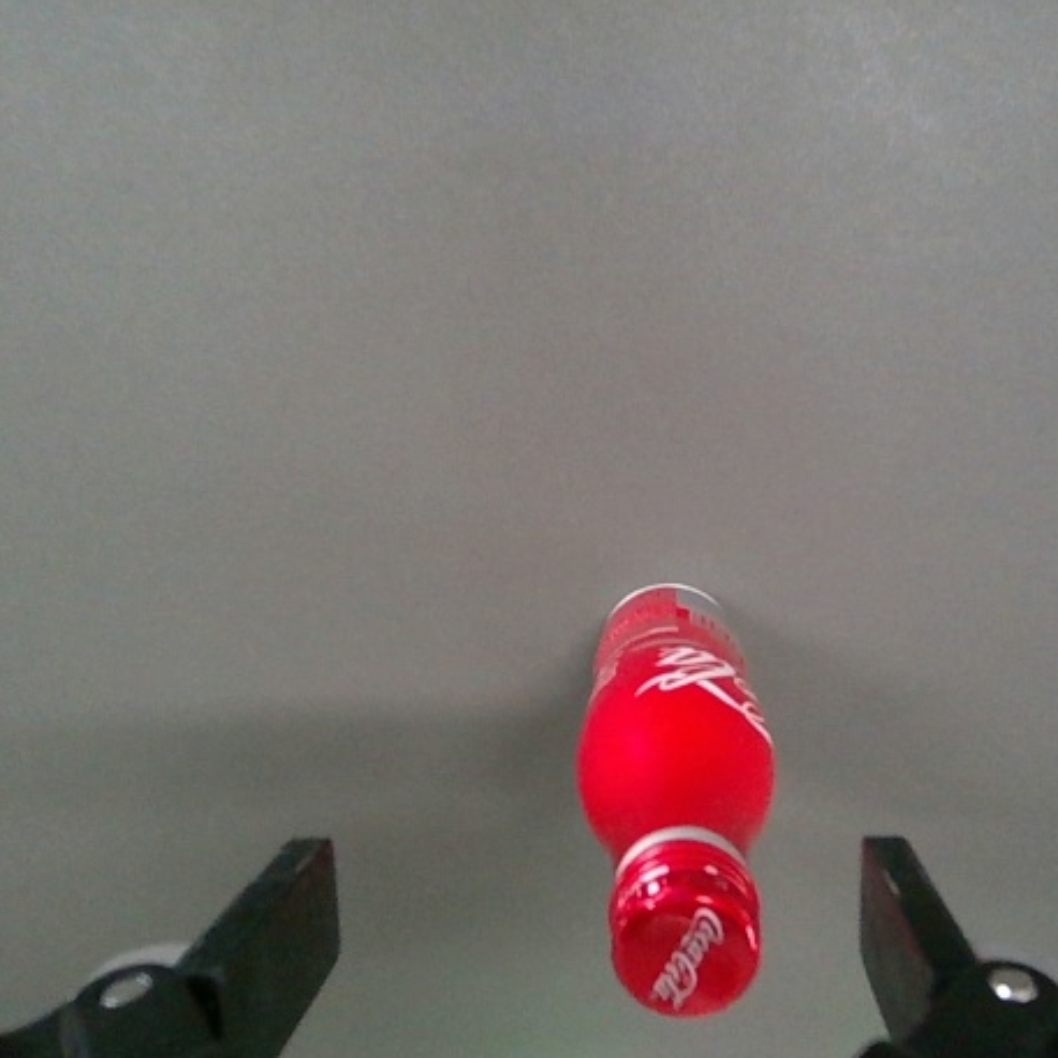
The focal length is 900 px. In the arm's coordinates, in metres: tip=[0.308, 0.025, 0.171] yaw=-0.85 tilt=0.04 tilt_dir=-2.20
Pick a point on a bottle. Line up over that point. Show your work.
Bottle: at (677, 748)
Going straight down, the gripper lands at: (605, 716)
Gap right in the image ≈ 0.018 m
Gap up in the image ≈ -0.001 m
Image right, in the arm's axes = (cos(yaw), sin(yaw)) = (cos(-0.85), sin(-0.85)) = (0.660, -0.751)
Image up, in the arm's axes = (-sin(yaw), cos(yaw)) = (0.751, 0.660)
Move = gap right × image right + gap up × image up = 0.018 × (0.660, -0.751) + (-0.001) × (0.751, 0.660) = (0.011, -0.014) m
Target = tip + move = (0.308, 0.025) + (0.011, -0.014) = (0.319, 0.011) m
Length of the move = √(0.011² + (-0.014)²) = 0.018 m
Lined up before the move (within 0.02 m)? 0.018 < 0.02, so yes
